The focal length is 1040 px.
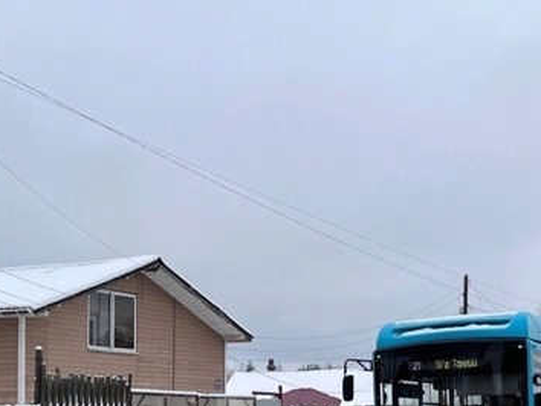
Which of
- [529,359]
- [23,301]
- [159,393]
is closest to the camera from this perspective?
[529,359]

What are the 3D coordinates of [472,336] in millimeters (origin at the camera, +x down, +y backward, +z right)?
(2107, -16197, 3190)

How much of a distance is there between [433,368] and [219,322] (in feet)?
56.2

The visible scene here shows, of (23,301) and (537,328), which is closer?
(537,328)

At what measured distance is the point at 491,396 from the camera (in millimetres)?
15904

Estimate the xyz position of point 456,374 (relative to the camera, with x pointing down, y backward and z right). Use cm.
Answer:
(272, -1623, 293)

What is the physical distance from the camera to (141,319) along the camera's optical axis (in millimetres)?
30148

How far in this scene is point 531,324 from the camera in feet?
53.8

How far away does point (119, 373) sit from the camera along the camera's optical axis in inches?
1150

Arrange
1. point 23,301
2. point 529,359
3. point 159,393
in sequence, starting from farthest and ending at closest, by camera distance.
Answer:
1. point 23,301
2. point 159,393
3. point 529,359

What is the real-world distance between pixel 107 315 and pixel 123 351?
44.5 inches

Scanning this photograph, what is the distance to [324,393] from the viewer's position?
209ft

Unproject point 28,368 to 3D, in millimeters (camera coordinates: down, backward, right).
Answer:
(4165, -26326, -6059)

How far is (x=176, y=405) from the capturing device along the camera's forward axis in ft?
65.3

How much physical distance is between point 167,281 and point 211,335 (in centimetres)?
341

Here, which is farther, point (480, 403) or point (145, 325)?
point (145, 325)

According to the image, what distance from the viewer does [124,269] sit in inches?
1143

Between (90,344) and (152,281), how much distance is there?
306 cm

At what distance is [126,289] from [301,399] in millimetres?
35408

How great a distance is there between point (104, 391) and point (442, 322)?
19.2 ft

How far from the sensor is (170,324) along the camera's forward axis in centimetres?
3144

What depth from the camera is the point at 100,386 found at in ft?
58.1

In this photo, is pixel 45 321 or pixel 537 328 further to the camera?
pixel 45 321
